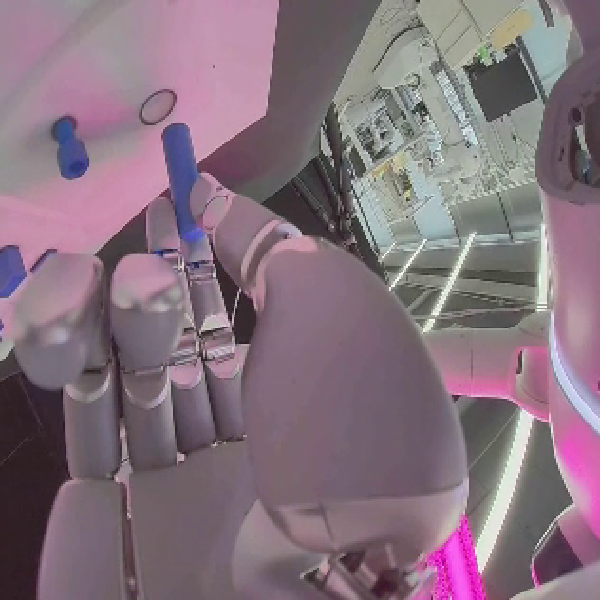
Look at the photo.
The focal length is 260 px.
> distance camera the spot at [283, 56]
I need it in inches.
6.2 in
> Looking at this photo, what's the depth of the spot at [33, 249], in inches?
4.2 in
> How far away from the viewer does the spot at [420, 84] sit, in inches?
86.0 in
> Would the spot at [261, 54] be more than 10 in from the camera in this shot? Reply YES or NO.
NO
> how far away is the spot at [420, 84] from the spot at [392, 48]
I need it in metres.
0.597 m
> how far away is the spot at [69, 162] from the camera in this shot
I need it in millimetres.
69 mm
